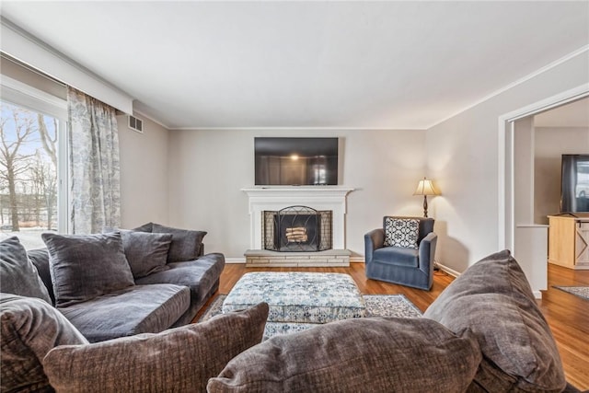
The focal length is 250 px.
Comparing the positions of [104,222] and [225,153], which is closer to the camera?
[104,222]

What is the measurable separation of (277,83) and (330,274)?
6.61 ft

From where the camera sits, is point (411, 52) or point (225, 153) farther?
point (225, 153)

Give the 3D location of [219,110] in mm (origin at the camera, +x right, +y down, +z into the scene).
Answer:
(-1022, -1166, 3443)

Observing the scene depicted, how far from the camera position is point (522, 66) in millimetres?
2279

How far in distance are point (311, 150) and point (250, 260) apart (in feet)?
6.86

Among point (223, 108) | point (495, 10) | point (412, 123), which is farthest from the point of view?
point (412, 123)

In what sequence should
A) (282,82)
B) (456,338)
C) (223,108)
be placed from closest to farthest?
(456,338) → (282,82) → (223,108)

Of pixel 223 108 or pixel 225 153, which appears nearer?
pixel 223 108

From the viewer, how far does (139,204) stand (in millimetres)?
3500

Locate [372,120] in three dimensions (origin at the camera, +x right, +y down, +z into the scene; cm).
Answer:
(121, -119, 393)

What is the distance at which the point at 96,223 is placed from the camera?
2.63 metres

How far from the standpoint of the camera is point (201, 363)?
1.76 ft

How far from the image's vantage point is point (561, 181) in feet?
13.8

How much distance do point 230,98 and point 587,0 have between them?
2.90 m

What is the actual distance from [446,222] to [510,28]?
2798 mm

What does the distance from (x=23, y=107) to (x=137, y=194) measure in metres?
1.54

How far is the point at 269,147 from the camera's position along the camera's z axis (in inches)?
168

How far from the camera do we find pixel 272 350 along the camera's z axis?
0.50 m

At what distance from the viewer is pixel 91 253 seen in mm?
1853

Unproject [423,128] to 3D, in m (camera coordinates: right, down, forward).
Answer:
(2.25, -1.18, 4.39)

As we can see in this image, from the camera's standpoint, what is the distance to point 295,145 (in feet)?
14.0

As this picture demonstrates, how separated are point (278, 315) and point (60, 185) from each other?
2450mm
